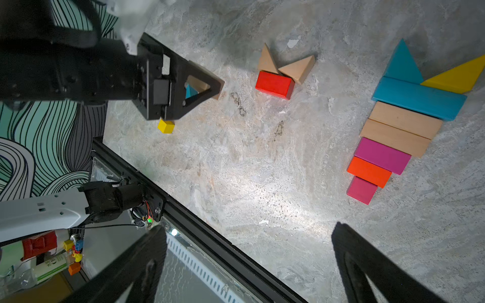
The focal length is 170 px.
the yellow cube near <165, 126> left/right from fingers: 197 mm to the left
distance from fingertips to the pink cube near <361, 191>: 232 mm
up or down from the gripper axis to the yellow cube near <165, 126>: down
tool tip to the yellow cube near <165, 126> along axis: 323 mm
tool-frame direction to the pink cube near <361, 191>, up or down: down
